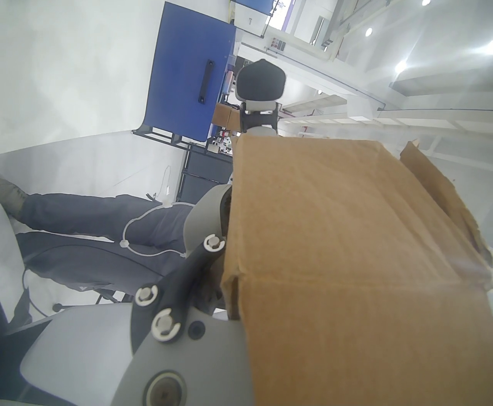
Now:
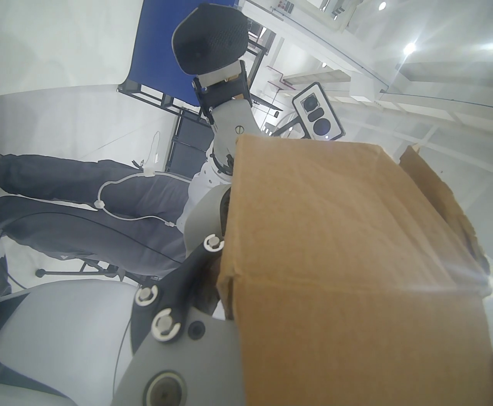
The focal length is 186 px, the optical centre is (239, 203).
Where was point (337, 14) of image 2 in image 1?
[326, 46]
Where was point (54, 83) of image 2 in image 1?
[83, 132]
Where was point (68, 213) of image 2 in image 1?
[88, 245]
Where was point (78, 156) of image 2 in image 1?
[97, 193]
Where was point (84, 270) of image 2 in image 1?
[100, 302]
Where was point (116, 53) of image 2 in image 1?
[133, 104]
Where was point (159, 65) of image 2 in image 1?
[169, 110]
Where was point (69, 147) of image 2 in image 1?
[89, 185]
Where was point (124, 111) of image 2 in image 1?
[138, 150]
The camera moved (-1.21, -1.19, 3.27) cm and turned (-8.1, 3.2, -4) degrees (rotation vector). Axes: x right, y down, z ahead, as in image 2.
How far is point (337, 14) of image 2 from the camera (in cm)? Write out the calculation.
Match in image 1: (326, 46)
Lens distortion: too large to triangulate
Depth by eye ≈ 452.7 cm
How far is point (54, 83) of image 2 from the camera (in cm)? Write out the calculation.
Match in image 1: (83, 132)
Lens distortion: too large to triangulate
Depth by eye ≈ 25.2 cm
